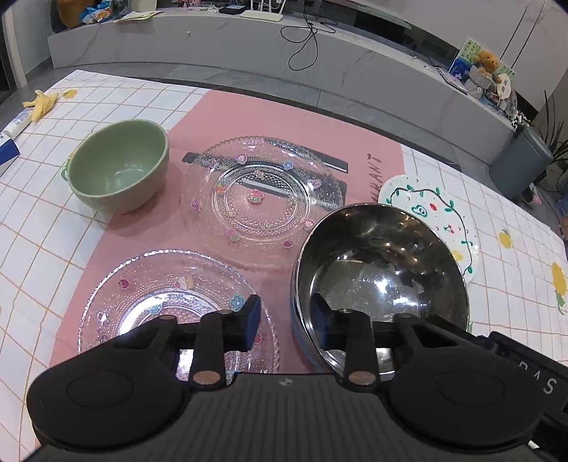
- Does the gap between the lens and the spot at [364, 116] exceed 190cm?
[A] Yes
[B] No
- B
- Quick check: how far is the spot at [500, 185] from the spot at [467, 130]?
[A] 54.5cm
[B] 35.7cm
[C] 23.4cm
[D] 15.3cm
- B
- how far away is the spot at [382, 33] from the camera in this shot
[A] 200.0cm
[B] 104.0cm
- B
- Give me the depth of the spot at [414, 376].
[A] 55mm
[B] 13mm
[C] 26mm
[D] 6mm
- A
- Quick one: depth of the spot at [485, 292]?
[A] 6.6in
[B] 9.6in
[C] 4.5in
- B
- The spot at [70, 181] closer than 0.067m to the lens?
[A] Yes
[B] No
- B
